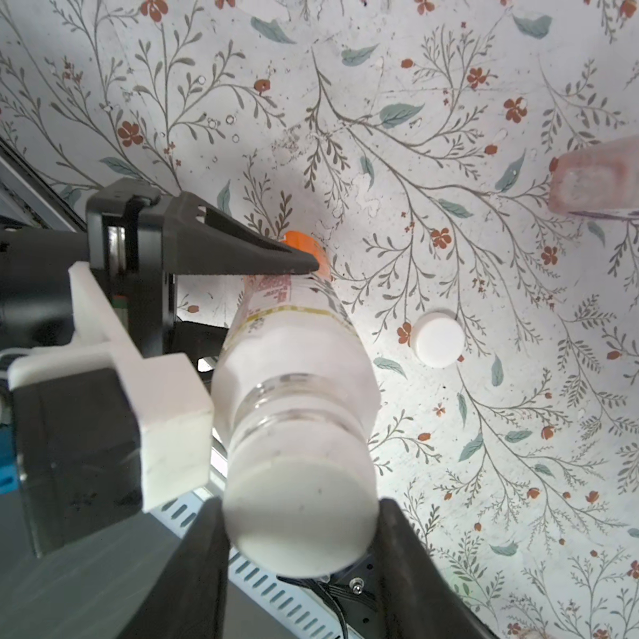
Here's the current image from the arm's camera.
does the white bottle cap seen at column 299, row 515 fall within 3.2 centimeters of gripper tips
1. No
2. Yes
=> 2. Yes
